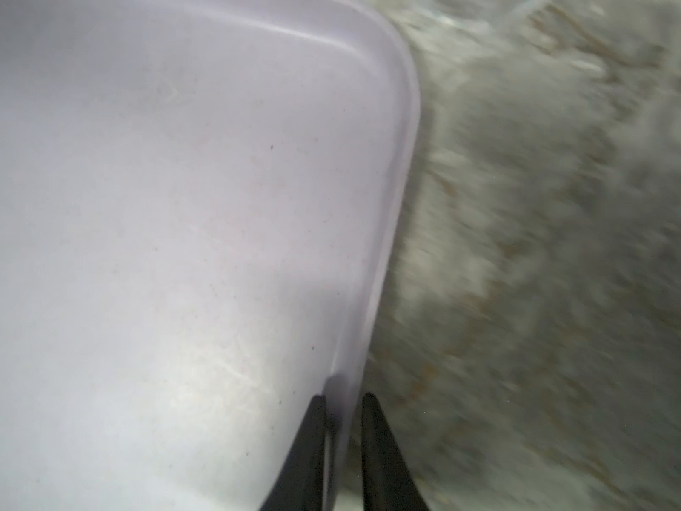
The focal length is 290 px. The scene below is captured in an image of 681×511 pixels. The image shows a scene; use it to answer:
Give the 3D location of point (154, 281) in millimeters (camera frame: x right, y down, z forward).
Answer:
(-63, 8, 99)

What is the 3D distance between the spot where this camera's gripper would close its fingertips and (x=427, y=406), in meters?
0.027

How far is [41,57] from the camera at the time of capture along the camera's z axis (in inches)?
4.27

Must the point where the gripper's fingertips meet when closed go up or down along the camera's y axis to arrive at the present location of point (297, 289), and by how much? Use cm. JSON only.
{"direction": "up", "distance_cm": 3.8}

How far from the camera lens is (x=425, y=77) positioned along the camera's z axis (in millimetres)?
101

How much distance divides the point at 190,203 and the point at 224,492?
9.2 centimetres

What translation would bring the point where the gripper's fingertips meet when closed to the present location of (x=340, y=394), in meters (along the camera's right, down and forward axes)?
(-0.003, -0.007, -0.002)

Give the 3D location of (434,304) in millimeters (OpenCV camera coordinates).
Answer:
(33, 16, 99)

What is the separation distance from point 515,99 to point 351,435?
124mm

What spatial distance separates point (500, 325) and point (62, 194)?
0.521 ft

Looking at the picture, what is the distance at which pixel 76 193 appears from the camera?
0.336 feet

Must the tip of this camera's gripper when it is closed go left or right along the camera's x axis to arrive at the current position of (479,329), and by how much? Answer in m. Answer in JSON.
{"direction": "right", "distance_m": 0.045}

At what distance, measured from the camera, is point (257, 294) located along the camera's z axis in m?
0.098

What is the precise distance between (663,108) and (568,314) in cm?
7.6

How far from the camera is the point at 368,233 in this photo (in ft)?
0.323

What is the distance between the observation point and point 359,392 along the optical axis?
0.322 feet

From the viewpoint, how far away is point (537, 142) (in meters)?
0.099

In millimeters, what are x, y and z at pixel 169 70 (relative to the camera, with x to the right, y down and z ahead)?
(-62, -63, 105)

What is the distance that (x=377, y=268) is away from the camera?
9.7cm

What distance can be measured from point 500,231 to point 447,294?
0.091ft

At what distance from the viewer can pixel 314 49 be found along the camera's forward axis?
103 millimetres

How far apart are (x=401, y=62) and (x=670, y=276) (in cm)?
11.6
